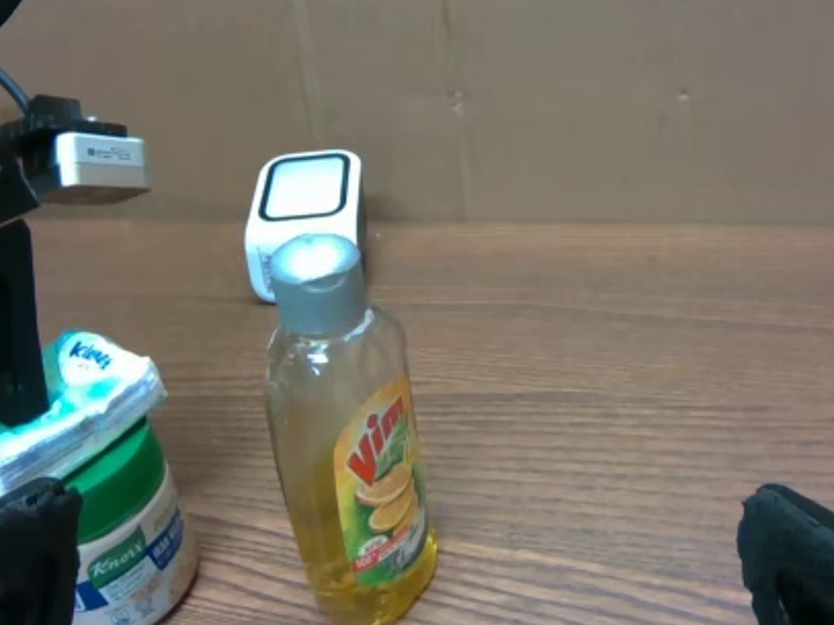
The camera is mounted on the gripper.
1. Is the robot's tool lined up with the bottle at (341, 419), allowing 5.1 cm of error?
No.
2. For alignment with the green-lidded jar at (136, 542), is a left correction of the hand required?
Yes.
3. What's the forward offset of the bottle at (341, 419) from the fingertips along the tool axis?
11.2 cm.
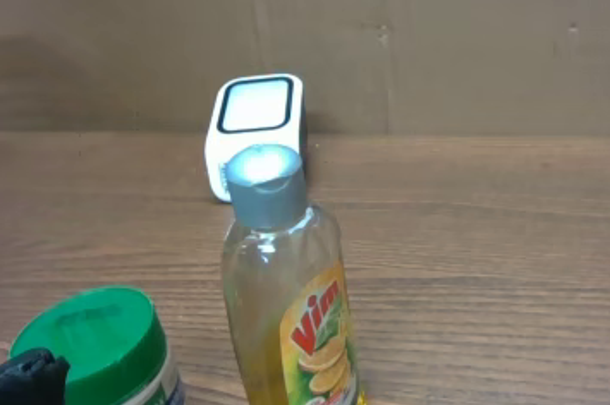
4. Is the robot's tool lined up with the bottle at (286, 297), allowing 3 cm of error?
No.
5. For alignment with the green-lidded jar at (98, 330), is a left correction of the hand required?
Yes.
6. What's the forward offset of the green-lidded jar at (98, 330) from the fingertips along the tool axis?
12.8 cm.
